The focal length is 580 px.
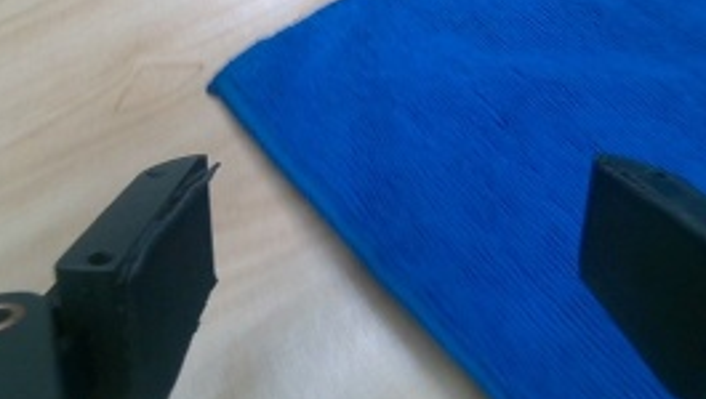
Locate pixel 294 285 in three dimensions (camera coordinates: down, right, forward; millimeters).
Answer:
(22, -16, 153)

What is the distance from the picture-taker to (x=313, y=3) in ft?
0.682

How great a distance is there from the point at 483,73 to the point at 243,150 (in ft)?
0.268

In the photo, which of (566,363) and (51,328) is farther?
(566,363)

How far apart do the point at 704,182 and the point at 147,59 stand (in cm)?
18.0

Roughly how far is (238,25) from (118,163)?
6.6cm

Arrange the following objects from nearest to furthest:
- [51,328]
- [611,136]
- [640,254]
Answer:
1. [51,328]
2. [640,254]
3. [611,136]

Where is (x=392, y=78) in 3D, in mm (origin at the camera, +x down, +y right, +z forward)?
(-39, 13, 185)

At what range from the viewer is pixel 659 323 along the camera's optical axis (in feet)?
0.285

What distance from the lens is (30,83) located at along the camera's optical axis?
179 mm

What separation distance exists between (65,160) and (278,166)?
0.062 metres

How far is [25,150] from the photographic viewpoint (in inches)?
6.55

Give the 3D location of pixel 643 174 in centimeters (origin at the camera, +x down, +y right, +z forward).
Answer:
(-0.4, 4.7, 9.5)

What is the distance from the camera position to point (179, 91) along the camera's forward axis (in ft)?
0.597

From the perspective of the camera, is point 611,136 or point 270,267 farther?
point 611,136

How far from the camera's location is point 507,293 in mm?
155

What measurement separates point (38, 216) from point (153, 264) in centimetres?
10.4

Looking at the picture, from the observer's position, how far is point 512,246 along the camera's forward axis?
0.162m

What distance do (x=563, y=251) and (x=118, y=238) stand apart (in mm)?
126

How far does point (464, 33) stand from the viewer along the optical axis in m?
0.196

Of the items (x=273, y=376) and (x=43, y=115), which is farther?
(x=43, y=115)

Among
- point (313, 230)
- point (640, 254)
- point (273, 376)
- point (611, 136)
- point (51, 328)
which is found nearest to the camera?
point (51, 328)

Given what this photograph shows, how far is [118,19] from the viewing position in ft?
0.642
